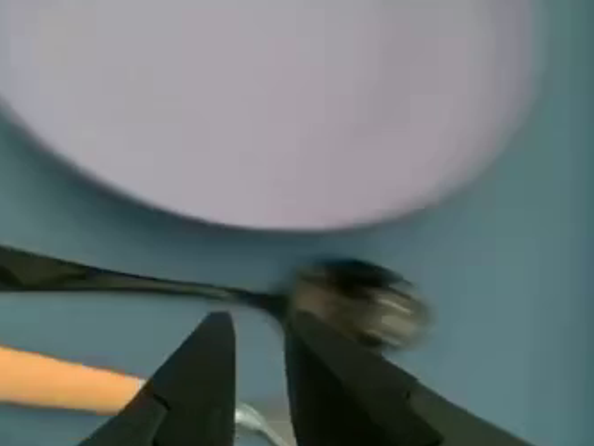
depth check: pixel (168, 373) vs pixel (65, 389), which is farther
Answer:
I'd go with pixel (65, 389).
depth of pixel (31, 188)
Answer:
Around 0.208 meters.
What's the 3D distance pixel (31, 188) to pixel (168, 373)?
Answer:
It's about 0.160 meters.
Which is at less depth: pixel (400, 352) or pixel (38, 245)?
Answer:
Pixel (38, 245) is the nearer one.
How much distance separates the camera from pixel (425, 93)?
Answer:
Estimated at 0.257 meters.
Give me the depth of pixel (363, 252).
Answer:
0.247 meters or so.
